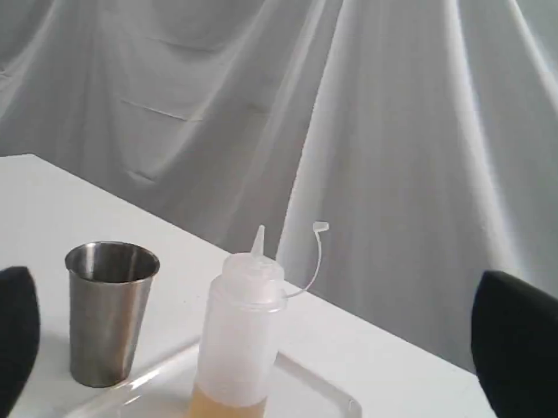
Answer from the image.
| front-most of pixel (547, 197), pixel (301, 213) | pixel (547, 197) |
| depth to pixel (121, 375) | 0.525 m |
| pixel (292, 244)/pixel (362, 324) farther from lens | pixel (292, 244) |
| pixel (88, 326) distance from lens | 0.484 m |
